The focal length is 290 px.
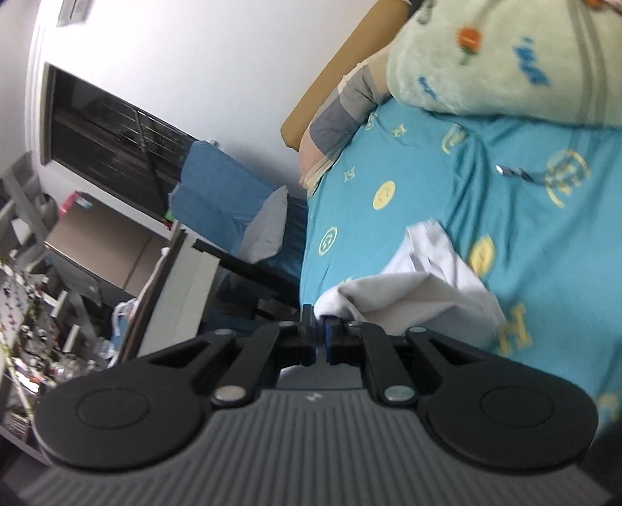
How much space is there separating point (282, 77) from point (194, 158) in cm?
59.6

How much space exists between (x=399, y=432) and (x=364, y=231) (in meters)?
0.571

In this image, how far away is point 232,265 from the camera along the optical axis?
1117 mm

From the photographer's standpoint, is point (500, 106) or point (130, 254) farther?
point (130, 254)

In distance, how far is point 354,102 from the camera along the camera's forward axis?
0.853 metres

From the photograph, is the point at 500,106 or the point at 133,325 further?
the point at 133,325

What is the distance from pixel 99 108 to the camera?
140.9cm

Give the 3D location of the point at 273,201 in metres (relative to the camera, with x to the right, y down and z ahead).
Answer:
(-0.201, -0.186, 1.339)

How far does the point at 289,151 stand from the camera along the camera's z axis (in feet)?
4.858

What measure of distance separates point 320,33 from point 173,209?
1.402m

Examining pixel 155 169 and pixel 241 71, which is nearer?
pixel 241 71

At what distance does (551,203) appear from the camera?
276 mm

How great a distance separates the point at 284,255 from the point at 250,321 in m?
0.450

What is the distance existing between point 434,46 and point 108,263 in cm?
218.6

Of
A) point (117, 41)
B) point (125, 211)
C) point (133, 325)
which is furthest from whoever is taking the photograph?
point (125, 211)

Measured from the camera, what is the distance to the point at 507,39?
0.749ft

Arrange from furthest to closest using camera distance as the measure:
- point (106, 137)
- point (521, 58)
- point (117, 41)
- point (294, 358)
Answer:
point (106, 137) > point (117, 41) > point (521, 58) > point (294, 358)

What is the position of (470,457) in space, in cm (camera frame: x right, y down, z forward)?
(2.7, 3.8, 3.4)

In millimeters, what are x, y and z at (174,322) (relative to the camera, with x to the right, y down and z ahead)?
(-458, 261, 831)

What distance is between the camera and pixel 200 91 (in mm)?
1254

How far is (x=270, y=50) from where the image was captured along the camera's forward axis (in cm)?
109.7

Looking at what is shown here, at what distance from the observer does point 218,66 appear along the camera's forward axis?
115.7cm

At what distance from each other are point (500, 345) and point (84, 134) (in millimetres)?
2422
